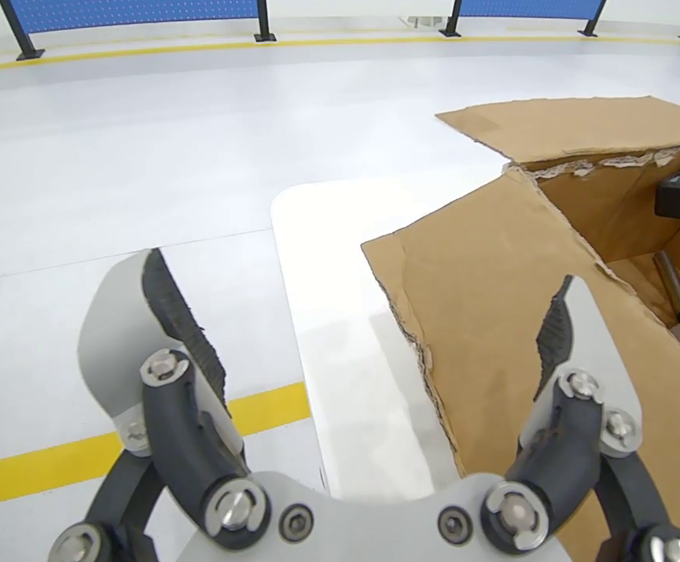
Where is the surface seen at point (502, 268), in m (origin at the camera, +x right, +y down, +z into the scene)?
(0.094, -0.007, 0.211)

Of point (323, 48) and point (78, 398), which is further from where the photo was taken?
point (323, 48)

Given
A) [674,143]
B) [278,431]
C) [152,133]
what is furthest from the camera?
[152,133]

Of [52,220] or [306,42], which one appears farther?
[306,42]

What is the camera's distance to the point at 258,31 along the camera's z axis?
2.465 meters

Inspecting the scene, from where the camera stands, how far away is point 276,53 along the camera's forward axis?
2.318 metres

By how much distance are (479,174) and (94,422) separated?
41.06 inches

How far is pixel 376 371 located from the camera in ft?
1.026

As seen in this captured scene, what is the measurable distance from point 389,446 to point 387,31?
3.164 m

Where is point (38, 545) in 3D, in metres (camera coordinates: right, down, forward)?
(-0.638, 0.559, 0.808)

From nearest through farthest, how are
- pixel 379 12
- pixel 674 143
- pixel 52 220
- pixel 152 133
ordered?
1. pixel 674 143
2. pixel 52 220
3. pixel 152 133
4. pixel 379 12

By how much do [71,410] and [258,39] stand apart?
2.431 meters

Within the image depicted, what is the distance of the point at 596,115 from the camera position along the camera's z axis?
319 mm

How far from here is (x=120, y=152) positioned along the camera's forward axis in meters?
1.600

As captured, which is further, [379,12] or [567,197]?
[379,12]

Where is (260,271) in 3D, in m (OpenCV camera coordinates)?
(-0.254, -0.032, 1.236)

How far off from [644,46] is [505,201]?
4556 mm

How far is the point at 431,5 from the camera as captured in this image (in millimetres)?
2614

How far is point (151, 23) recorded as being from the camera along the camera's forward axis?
7.406 ft

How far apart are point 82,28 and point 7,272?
1828 millimetres

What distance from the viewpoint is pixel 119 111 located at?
1.805m

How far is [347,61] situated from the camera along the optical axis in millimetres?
2297

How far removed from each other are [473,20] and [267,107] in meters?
2.183
